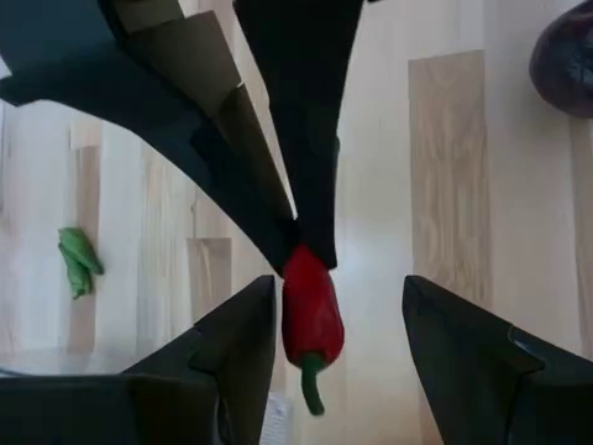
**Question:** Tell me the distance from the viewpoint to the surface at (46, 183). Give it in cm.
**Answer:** Depth: 37.4 centimetres.

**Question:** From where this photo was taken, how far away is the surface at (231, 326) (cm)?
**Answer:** Around 7.6 centimetres.

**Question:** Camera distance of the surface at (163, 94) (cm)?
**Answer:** About 7.6 centimetres.

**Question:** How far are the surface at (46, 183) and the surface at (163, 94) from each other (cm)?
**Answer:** Estimated: 36.3 centimetres.

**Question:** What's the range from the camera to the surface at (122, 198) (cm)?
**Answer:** It's about 34.0 centimetres away.

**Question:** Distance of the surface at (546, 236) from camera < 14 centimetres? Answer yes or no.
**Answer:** No

